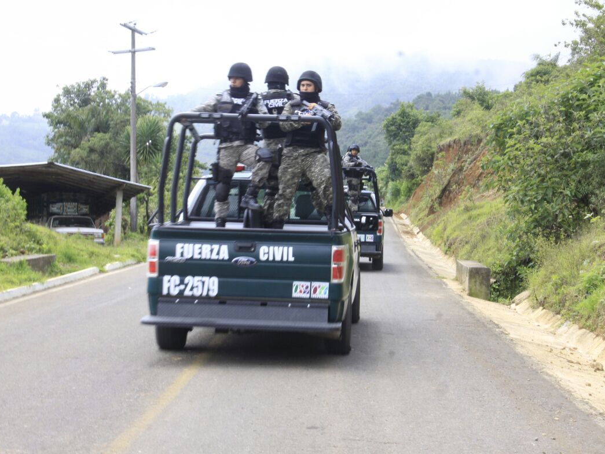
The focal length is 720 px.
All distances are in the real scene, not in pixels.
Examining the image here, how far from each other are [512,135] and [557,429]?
10.8 meters

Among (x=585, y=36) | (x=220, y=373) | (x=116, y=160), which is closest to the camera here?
(x=220, y=373)

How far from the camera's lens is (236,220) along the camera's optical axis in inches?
348

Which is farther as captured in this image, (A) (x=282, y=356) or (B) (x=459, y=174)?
(B) (x=459, y=174)

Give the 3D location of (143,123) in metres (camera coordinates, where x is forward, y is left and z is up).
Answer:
(31.37, 6.92, 4.50)

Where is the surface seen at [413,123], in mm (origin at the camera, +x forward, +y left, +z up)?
(60368, -9334, 8676)

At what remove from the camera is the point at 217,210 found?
25.4ft

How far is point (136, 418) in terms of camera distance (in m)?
5.15

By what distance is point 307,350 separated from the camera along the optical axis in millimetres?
7777

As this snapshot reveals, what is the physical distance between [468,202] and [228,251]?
82.1 ft

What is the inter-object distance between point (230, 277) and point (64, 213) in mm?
20507

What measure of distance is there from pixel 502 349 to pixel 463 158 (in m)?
30.5

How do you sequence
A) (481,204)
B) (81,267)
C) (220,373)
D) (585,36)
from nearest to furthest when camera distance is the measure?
(220,373), (81,267), (585,36), (481,204)

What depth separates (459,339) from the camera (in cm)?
884

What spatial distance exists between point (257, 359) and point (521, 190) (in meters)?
8.58

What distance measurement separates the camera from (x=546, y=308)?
37.8ft

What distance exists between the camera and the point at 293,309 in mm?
6759

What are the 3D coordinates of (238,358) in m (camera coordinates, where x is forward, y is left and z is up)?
(7.26, 0.65, -1.32)

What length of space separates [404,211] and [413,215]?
7522 mm

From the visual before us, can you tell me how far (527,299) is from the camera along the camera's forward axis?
42.2ft

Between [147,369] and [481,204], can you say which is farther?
[481,204]

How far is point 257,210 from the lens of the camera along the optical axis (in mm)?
7469

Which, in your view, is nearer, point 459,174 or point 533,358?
point 533,358
